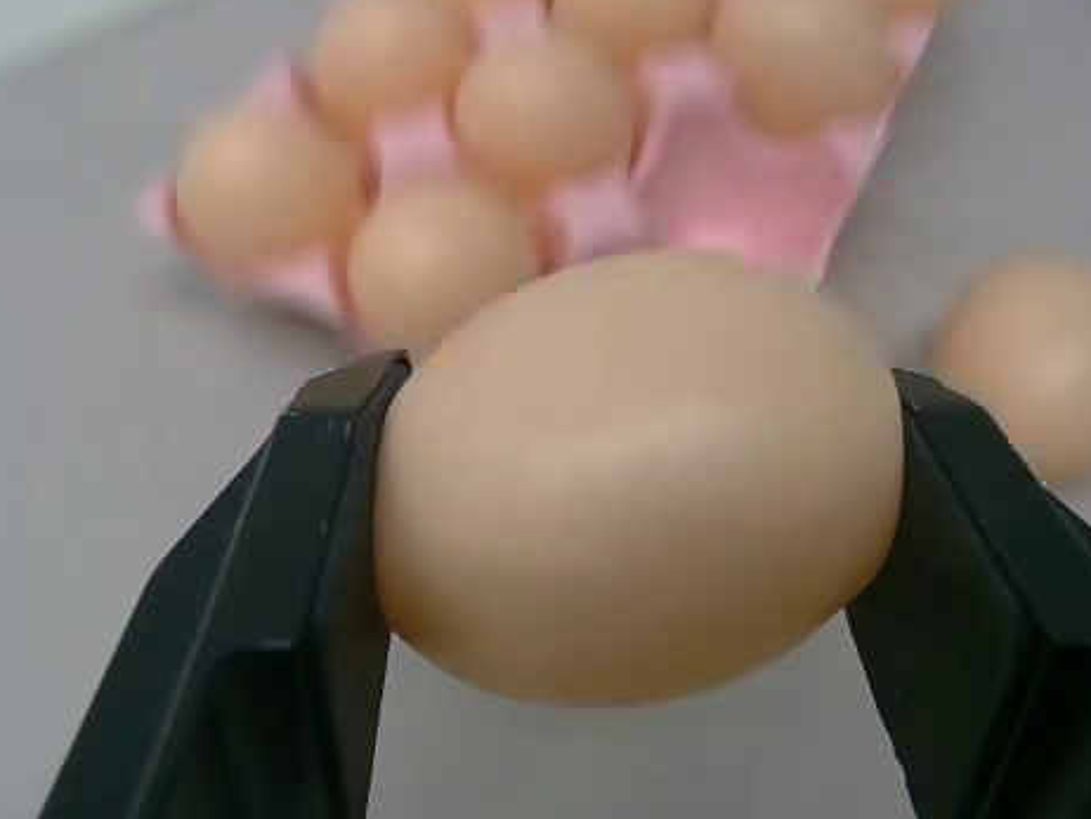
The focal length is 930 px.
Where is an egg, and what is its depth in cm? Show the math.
Pixel: (641, 473)
Edges: (379, 479), (900, 479)
Apparent size = 900 - 379 = 521 px
Real size ~ 4.3 cm
Distance from the camera = focal length * real size / apparent size = 930 * 4.3 / 521 = 7.7 cm
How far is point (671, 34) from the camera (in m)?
0.215
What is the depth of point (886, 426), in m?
0.077
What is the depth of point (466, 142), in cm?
19.4
